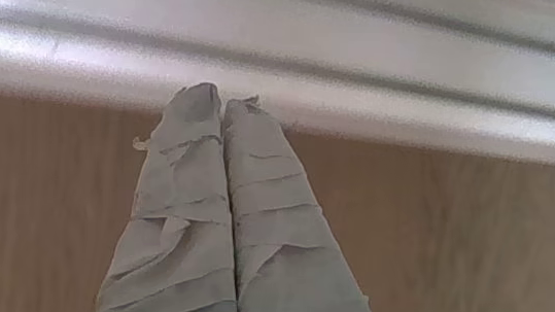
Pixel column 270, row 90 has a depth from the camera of 0.367 m.
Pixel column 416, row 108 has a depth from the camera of 0.426 m.
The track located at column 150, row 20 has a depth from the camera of 0.322 m.
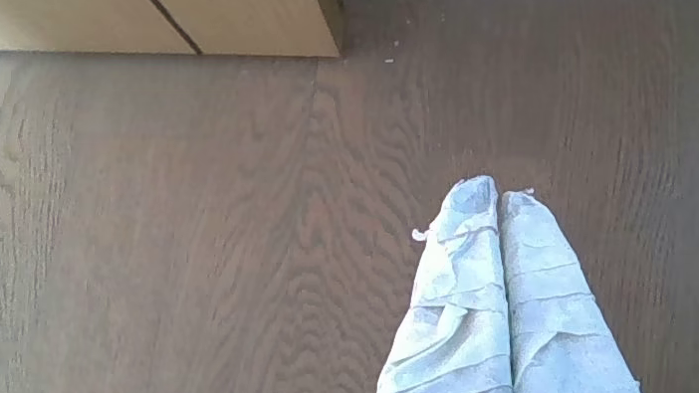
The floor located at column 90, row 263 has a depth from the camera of 0.708 m.
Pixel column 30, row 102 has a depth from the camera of 0.768 m.
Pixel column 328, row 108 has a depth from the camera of 0.714 m.
